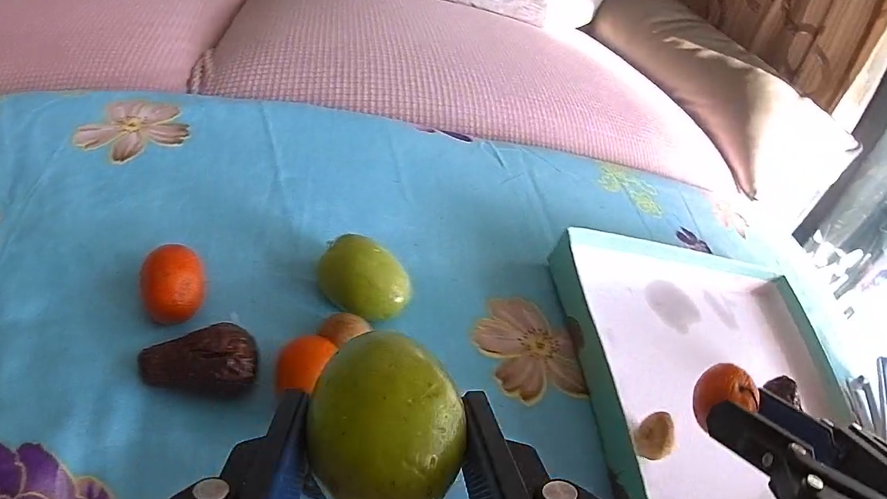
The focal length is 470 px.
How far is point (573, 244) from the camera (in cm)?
29.7
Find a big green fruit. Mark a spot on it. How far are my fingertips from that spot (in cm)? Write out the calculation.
Where the fingertips would meet: at (378, 400), depth ≈ 13.1 cm
Big green fruit: at (386, 416), depth ≈ 9.8 cm
Forward = object depth - fingertip depth = 9.8 - 13.1 = -3.3 cm
Right of the fingertips ≈ 0.2 cm
Down from the fingertips ≈ -0.5 cm
Straight-line distance = √(forward² + right² + down²) = √((-3.3)² + 0.2² + (-0.5)²) = 3.3 cm
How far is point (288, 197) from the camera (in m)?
0.294
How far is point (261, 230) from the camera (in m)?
0.272
